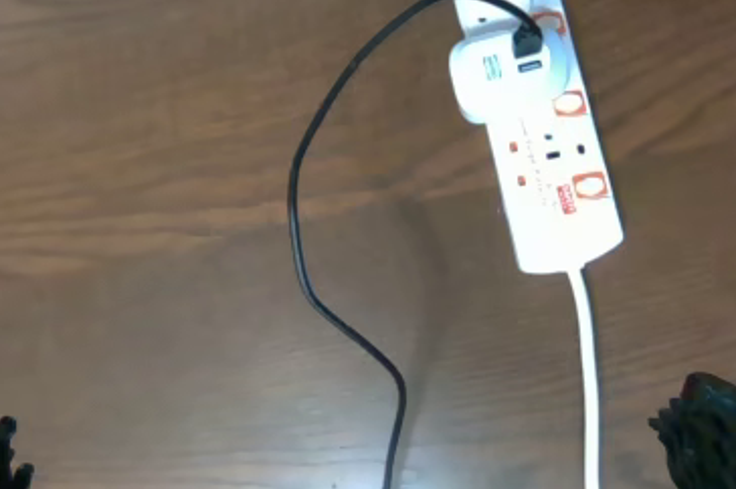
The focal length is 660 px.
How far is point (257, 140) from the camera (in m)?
0.490
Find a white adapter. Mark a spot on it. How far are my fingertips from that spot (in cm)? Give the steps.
Where the fingertips would meet: pixel (316, 451), depth ≈ 9.5 cm
White adapter: pixel (518, 79), depth ≈ 39.1 cm
Ahead = object depth - fingertip depth = 39.1 - 9.5 = 29.6 cm
Right of the fingertips ≈ 12.0 cm
Down from the fingertips ≈ -11.3 cm
Distance = √(ahead² + right² + down²) = √(29.6² + 12.0² + (-11.3)²) = 33.9 cm
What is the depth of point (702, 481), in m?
0.086
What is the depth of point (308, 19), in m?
0.491
